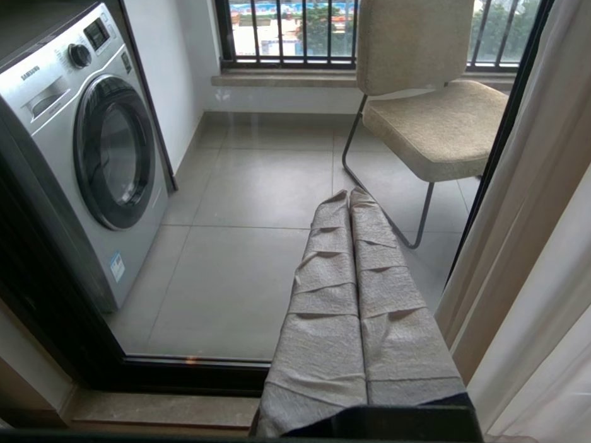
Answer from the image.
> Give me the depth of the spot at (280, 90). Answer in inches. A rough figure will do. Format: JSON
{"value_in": 67}
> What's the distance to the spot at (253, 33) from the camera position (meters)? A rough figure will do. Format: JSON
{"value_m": 1.63}
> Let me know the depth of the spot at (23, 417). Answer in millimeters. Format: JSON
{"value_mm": 1066}
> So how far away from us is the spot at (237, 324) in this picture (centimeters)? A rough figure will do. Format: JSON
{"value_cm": 115}
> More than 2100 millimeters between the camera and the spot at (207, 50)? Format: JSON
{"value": false}
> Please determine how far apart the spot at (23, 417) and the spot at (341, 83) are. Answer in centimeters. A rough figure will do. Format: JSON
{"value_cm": 148}
